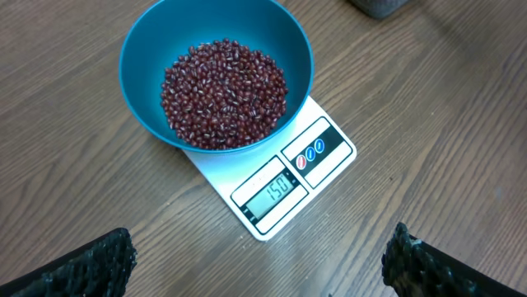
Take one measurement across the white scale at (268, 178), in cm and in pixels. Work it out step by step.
Actual size ~ 15.1 cm
Edges: (223, 198), (325, 113)
Size in the image = sqrt((325 - 223)**2 + (198 - 113)**2) = 133 px
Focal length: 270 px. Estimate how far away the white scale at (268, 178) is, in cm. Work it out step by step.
Distance = focal length * actual size / size in the image = 270 * 15.1 / 133 = 30.7 cm
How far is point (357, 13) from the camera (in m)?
0.387
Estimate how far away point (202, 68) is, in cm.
28.3
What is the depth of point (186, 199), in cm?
29.5
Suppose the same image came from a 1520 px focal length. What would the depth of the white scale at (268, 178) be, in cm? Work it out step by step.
Distance = focal length * actual size / size in the image = 1520 * 15.1 / 133 = 172.6 cm
